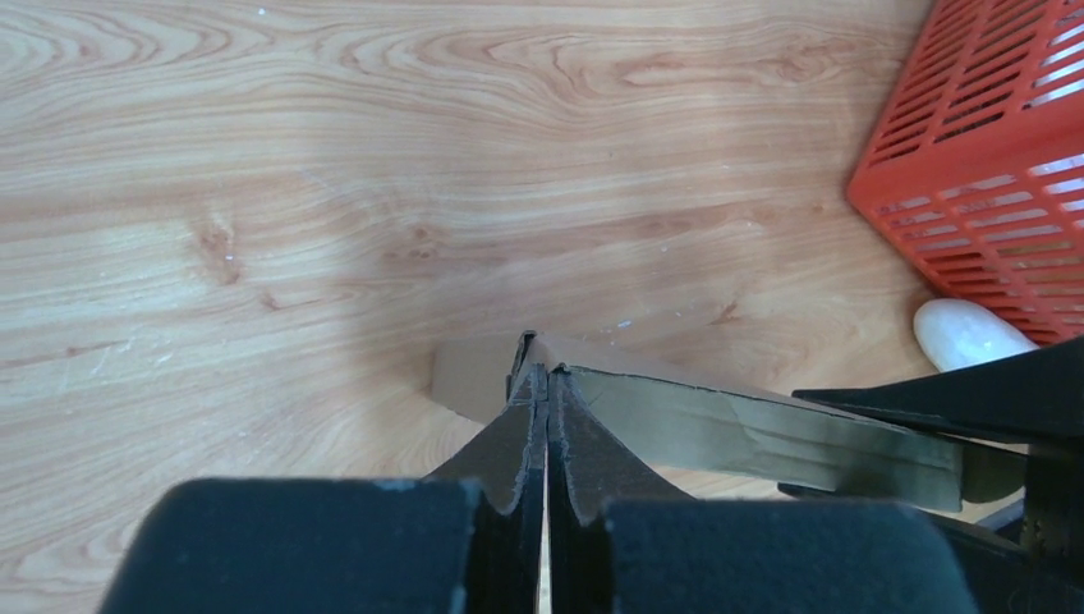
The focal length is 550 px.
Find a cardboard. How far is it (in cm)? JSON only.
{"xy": [690, 418], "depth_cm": 17.3}
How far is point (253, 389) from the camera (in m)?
0.250
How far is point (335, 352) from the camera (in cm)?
26.4
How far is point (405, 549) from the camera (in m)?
0.031
